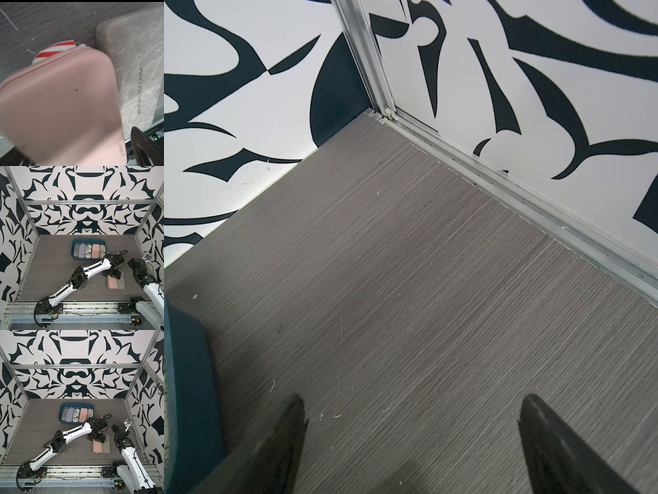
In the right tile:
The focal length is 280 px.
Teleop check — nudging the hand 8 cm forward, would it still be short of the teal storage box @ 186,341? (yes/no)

Yes.

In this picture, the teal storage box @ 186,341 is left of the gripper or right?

From what I can see, left.

